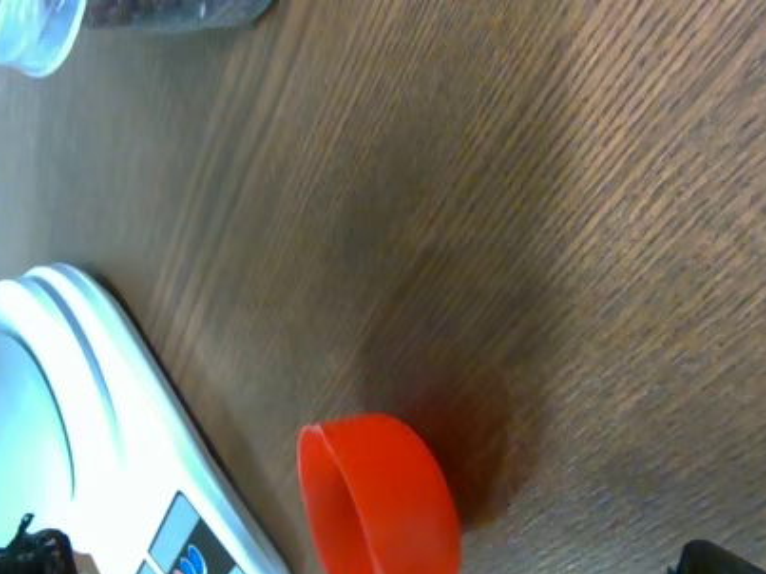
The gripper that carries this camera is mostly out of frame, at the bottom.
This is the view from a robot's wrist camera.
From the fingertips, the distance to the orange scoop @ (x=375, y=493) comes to 2.1 inches.
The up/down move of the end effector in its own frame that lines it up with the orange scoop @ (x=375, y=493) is 1.0 inches down.
